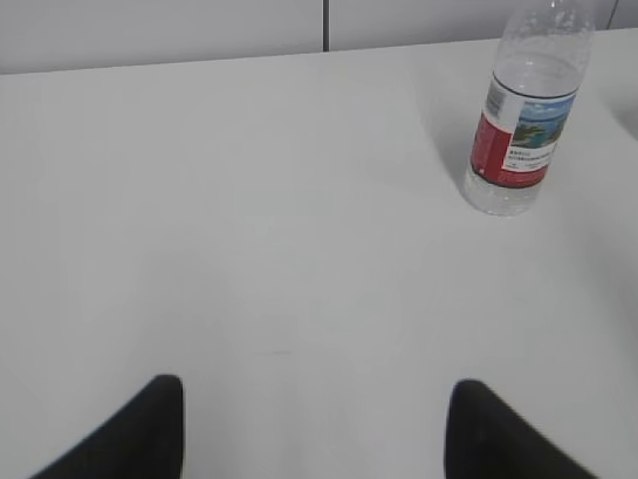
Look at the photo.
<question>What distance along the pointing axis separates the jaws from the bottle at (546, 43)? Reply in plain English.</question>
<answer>268 millimetres more.</answer>
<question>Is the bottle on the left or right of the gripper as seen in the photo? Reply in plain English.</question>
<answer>For the bottle, it's right.</answer>
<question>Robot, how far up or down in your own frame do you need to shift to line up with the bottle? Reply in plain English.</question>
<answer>Moving 70 millimetres up aligns it.</answer>
